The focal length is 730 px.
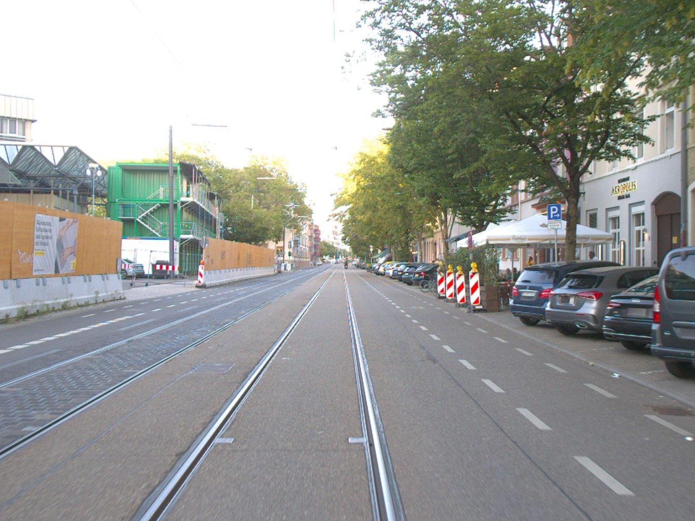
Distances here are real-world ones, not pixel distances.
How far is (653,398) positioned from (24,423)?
710cm

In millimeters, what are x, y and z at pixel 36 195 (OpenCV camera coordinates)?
(-24244, -4877, 57187)

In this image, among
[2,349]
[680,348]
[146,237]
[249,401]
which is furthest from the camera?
[146,237]

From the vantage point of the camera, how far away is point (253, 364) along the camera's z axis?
10984 millimetres

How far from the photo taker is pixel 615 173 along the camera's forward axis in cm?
2883

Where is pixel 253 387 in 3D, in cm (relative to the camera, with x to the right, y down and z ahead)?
(-117, 151, 910)

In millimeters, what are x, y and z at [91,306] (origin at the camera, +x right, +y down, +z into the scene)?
(-8853, 1515, 25338)

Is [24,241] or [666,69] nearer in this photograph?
[666,69]

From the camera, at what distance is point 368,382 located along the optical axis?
9.29 meters

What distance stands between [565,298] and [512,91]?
6.11m

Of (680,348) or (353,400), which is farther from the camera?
(680,348)

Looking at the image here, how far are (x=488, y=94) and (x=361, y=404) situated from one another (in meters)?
12.3

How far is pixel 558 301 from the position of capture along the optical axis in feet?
50.3

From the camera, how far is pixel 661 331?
1000 cm

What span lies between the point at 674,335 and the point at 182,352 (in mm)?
7789

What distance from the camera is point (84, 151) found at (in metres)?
53.2

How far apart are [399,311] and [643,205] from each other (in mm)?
10217

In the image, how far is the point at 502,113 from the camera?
19.7 meters

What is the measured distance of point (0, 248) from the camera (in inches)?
760

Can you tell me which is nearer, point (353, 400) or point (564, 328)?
point (353, 400)

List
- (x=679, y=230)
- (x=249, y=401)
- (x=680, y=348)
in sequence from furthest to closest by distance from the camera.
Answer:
1. (x=679, y=230)
2. (x=680, y=348)
3. (x=249, y=401)

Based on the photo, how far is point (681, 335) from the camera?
9.65 metres

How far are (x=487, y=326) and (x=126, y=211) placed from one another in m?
47.1
